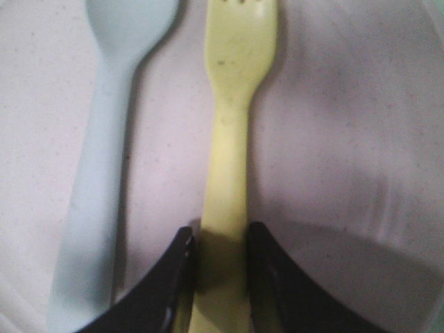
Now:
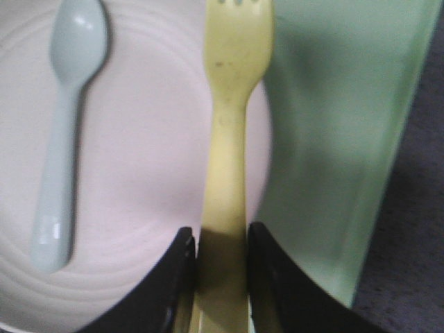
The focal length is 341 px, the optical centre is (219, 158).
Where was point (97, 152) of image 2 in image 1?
[157, 166]
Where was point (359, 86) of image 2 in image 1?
out of view
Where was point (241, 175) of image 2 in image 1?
moved
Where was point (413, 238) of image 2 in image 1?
out of view
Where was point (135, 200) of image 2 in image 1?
hidden
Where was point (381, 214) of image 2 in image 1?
out of view
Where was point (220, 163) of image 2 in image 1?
moved
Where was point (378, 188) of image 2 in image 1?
out of view
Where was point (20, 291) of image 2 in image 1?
out of view
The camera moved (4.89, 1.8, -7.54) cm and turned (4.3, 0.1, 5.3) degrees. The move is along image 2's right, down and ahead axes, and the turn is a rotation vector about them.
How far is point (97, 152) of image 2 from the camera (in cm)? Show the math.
Same point in image 1: (157, 166)
Lens distortion: small
With the camera's turn undone = (157, 166) rotated by (-4.3, -0.1, -5.3) degrees = (158, 197)
Parallax in x = 158 − 97 = 61 px
Pixels from centre = 158 − 219 = -61 px
Depth = (focal length × move right − pixels from centre × move ahead) ÷ parallax = (341 × 4.89 − (-61) × (-7.54)) ÷ 61 = (1667.49 − 459.94) ÷ 61 = 1207.55 ÷ 61 = 19.8 cm
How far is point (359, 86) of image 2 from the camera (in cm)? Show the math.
Same point in image 1: out of view, so can't triangulate
Depth by eye ≈ 19.8 cm
